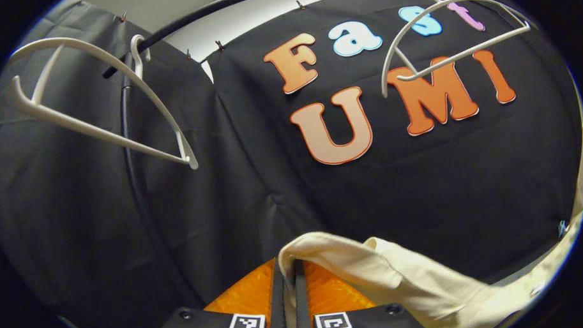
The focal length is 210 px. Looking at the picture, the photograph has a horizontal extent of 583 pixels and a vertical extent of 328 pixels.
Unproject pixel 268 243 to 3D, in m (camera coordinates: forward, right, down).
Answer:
(0.710, -0.085, 0.339)

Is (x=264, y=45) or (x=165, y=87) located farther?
(x=264, y=45)

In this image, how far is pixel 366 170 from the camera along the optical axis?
76.4 cm

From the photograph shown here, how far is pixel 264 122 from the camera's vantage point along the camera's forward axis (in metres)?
0.926

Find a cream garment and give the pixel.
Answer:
[413, 288]

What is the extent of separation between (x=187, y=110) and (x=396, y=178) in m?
0.877

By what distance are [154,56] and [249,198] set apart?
0.836 m

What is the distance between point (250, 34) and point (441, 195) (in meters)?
1.321

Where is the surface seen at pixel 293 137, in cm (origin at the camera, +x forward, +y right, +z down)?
(88.2, 0.9, -13.1)

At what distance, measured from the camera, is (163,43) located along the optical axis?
0.711 meters

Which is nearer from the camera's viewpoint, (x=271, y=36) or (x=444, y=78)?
(x=444, y=78)

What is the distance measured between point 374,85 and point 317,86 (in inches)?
9.50

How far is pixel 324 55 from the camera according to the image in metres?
0.784

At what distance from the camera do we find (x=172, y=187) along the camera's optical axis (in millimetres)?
519

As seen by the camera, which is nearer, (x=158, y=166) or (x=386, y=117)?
(x=158, y=166)

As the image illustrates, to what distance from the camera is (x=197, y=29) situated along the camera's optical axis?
1.514 metres

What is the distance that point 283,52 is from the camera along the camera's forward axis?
0.846 meters

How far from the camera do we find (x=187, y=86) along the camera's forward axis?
2.565ft
